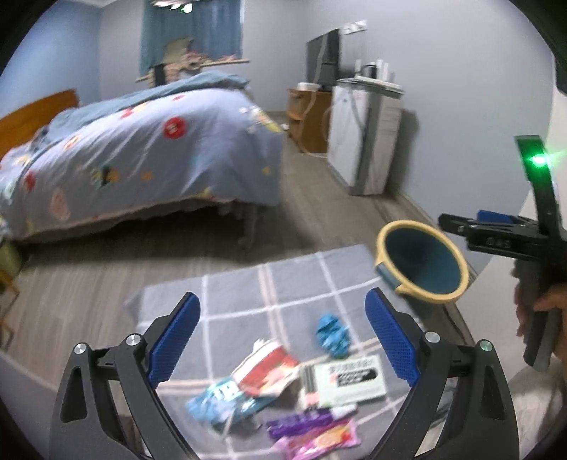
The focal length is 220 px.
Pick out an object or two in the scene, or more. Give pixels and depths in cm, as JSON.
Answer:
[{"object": "white box", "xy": [349, 380], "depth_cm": 25.4}, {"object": "blue bag", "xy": [223, 401], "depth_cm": 23.3}, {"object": "bin", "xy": [422, 261], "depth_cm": 55.4}, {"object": "grey checked mat", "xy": [248, 283], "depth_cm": 41.4}, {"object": "crumpled blue wrapper", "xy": [332, 335], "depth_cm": 31.1}]

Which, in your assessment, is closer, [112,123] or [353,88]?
[112,123]

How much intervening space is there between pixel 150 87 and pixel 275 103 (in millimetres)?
1892

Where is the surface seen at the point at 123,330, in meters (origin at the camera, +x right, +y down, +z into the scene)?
(-0.508, 0.306, 0.500)

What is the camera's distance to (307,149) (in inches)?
62.52

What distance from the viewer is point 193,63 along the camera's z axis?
6.828 ft

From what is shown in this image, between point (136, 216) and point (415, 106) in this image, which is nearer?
point (136, 216)

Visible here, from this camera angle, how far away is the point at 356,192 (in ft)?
3.70

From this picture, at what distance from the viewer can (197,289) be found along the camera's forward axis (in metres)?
0.39

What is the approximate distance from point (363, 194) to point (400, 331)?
3.839ft

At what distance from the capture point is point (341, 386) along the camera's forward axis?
24.8 cm

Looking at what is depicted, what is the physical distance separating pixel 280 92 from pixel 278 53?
620 millimetres

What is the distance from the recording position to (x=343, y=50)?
3.504 feet

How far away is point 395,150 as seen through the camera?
1044mm

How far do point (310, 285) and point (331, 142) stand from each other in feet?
3.58

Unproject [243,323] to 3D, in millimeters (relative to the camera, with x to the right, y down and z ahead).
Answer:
(-69, 155, 350)

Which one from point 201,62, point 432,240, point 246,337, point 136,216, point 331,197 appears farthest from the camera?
point 201,62

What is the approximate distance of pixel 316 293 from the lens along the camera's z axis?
40.1cm
